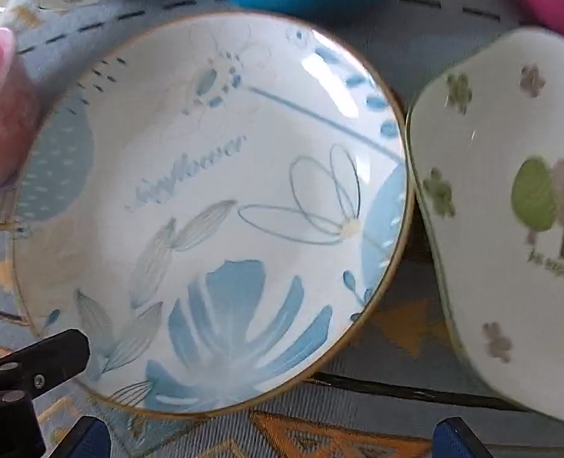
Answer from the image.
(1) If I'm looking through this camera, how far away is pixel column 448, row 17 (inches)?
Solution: approximately 7.9in
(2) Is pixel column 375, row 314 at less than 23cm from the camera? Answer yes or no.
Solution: yes
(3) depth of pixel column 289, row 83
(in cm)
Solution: approximately 19.4cm
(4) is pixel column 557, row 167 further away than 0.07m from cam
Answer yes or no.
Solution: yes
